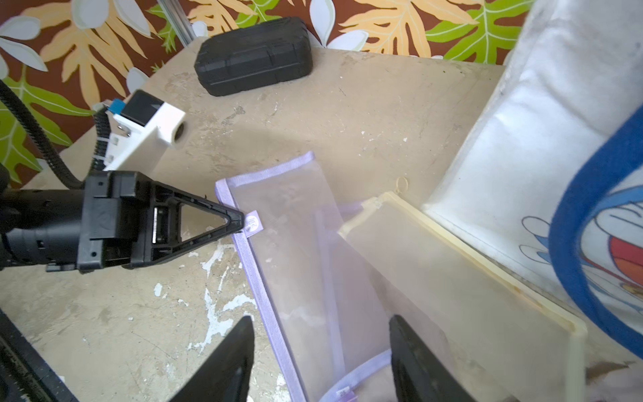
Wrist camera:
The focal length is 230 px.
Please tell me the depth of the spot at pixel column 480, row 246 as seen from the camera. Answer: 26.5 centimetres
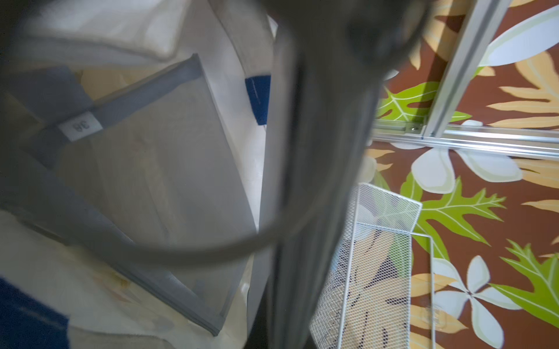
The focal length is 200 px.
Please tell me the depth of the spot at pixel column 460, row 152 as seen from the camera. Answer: 38.3 centimetres
